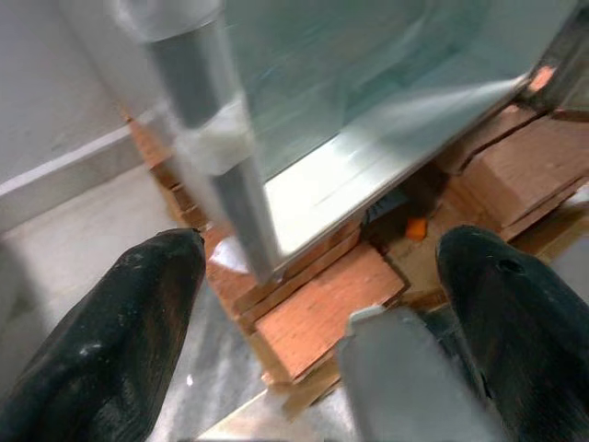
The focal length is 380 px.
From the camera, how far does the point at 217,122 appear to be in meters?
0.167

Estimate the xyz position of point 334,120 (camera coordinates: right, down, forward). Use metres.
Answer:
(0.038, -0.106, 0.394)

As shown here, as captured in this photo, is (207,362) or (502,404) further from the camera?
(207,362)

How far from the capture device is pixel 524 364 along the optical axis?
0.213 feet

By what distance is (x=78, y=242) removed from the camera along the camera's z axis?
0.661 m

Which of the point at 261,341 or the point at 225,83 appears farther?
the point at 261,341

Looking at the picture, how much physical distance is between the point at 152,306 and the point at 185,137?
11.9 cm

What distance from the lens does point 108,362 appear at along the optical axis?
5.6 cm

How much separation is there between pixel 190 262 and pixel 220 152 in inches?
4.04

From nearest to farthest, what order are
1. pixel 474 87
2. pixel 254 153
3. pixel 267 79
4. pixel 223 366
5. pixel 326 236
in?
pixel 254 153 < pixel 267 79 < pixel 326 236 < pixel 474 87 < pixel 223 366

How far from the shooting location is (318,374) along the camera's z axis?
0.478 m

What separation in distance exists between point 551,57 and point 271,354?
0.511 m

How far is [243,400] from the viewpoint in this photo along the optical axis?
0.545m

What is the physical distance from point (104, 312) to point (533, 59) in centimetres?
52.6

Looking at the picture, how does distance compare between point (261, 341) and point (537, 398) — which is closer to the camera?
point (537, 398)

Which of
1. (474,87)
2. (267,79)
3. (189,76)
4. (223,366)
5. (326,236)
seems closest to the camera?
(189,76)

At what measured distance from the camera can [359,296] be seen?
504mm

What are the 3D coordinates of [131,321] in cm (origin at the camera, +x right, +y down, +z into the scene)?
(-2.7, 1.6, 6.0)

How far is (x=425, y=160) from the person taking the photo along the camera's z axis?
16.66 inches

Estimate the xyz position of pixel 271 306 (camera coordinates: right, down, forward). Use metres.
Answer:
(-0.036, 0.113, 0.493)

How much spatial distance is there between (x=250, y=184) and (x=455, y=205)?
0.425m

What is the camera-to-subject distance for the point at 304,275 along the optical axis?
47.9 cm

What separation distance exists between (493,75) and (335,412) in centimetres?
49.3
